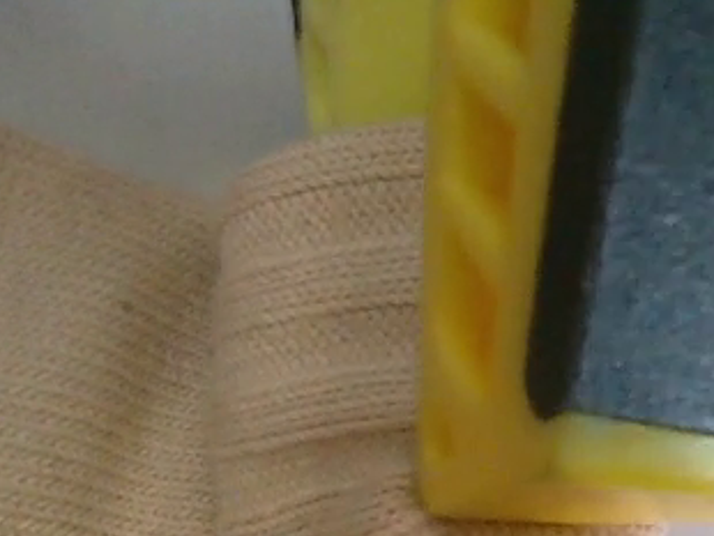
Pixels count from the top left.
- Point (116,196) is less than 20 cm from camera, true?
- yep
